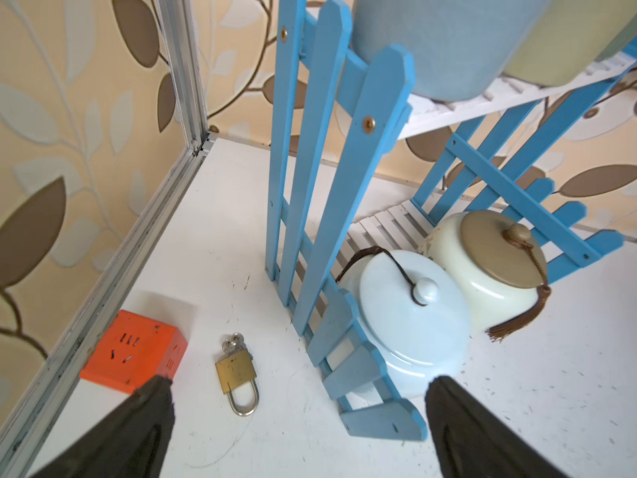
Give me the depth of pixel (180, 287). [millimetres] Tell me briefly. Its depth is about 326 millimetres.
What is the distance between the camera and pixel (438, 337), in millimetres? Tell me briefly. Looks like 215 millimetres.
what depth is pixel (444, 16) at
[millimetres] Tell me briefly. Around 103 millimetres.
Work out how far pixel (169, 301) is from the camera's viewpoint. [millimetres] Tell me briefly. That's 315 millimetres.
